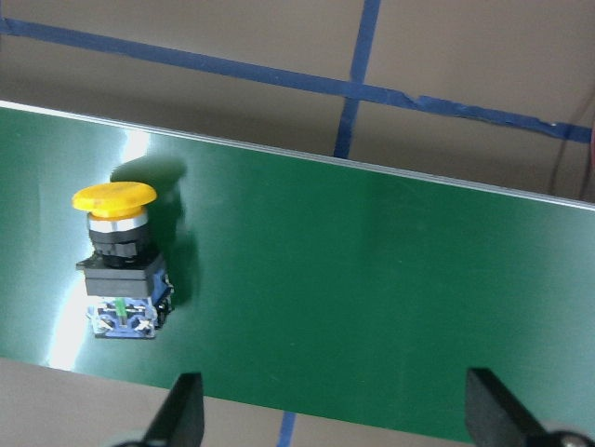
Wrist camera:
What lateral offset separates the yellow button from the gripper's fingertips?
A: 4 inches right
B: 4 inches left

B

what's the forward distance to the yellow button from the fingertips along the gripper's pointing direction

2 inches.

